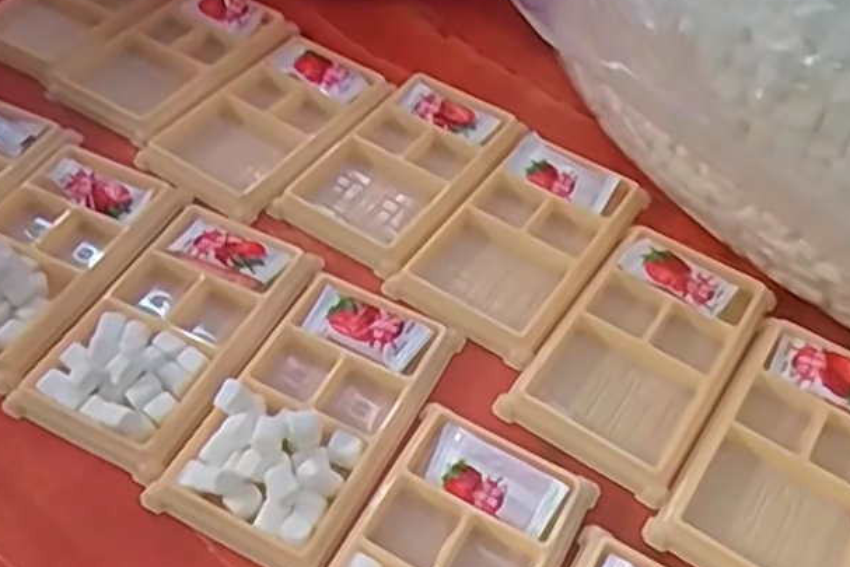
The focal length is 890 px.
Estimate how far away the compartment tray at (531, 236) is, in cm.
45.7
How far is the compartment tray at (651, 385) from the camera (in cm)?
41.5
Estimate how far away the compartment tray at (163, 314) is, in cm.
40.9
